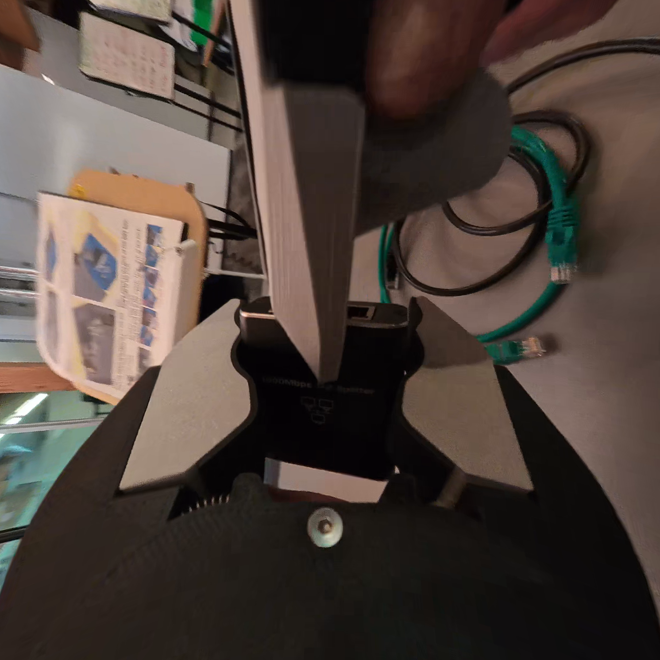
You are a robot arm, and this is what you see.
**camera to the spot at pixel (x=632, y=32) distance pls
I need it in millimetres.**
150mm

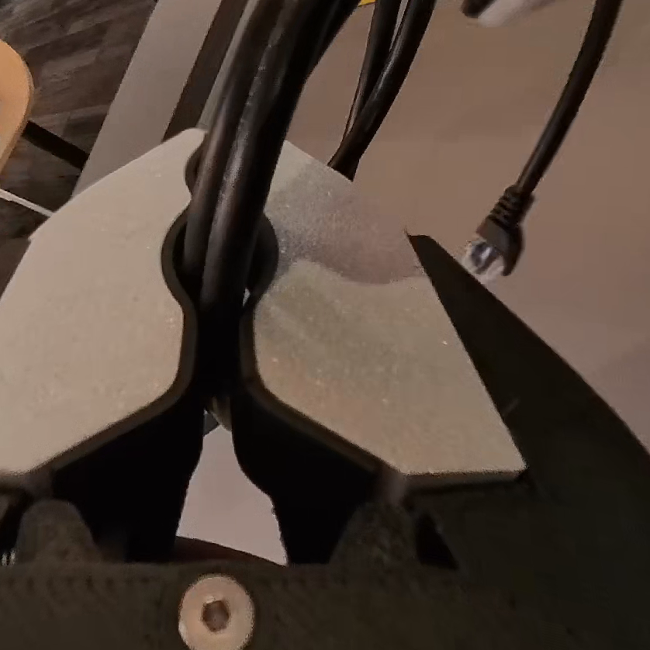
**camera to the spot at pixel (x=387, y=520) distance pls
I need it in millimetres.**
66mm

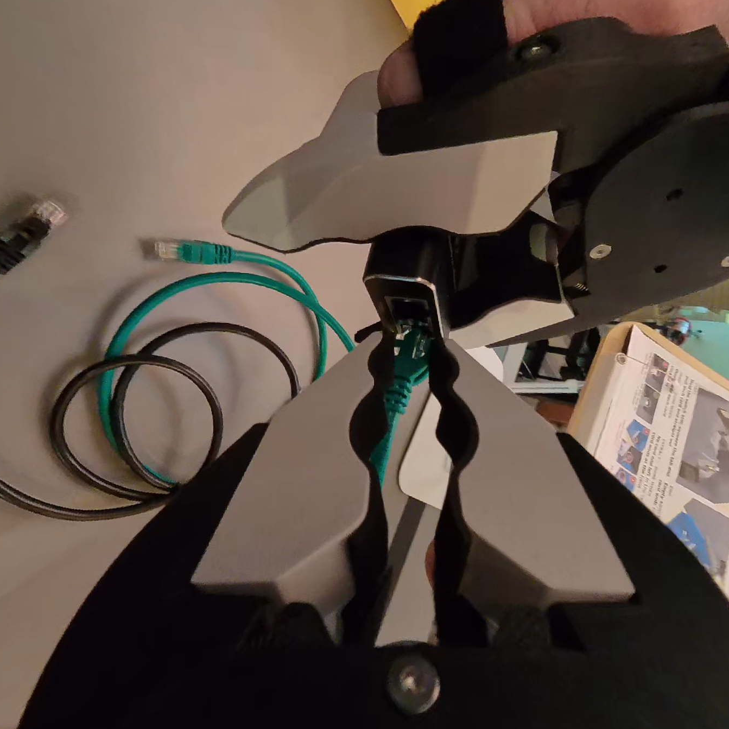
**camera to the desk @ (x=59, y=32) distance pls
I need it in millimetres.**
224mm

